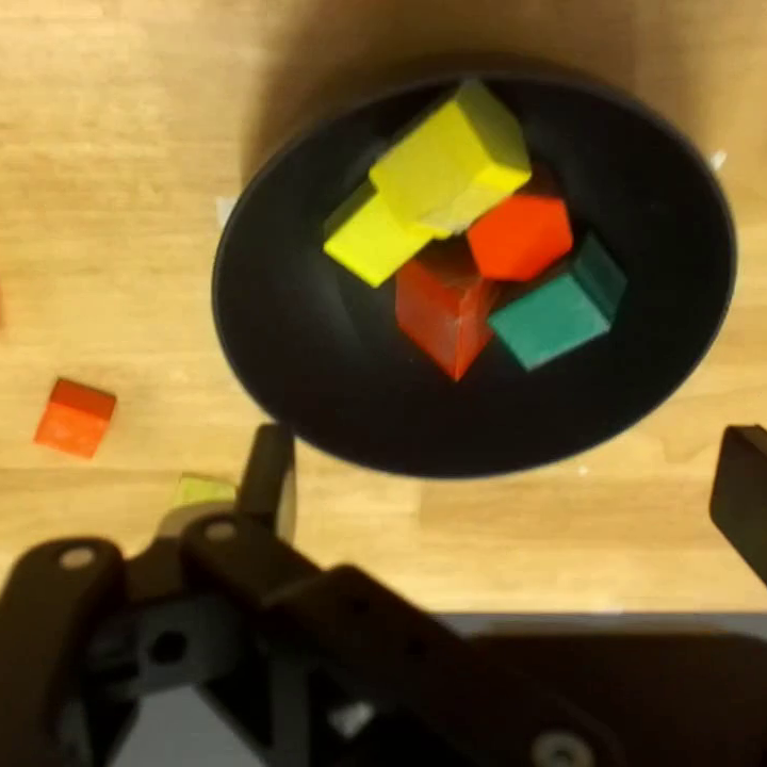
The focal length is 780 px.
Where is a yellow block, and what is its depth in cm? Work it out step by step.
Location: (434, 176)
Endpoints: (397, 217), (514, 117)
Span in pixels = sqrt((514 - 397)^2 + (217 - 117)^2) = 154 px
True span: about 5.1 cm
Distance from the camera = focal length * true span / span in pixels = 780 * 5.1 / 154 = 25.8 cm
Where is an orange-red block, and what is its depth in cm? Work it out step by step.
Location: (523, 237)
Endpoints: (476, 266), (565, 210)
Span in pixels = sqrt((565 - 476)^2 + (266 - 210)^2) = 105 px
True span: about 3.6 cm
Distance from the camera = focal length * true span / span in pixels = 780 * 3.6 / 105 = 26.7 cm
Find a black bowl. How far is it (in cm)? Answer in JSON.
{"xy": [326, 361], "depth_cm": 32.0}
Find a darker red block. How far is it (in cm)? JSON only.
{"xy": [442, 308], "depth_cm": 29.7}
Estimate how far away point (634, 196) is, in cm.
27.9
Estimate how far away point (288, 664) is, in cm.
9.3
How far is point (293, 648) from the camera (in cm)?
9.1
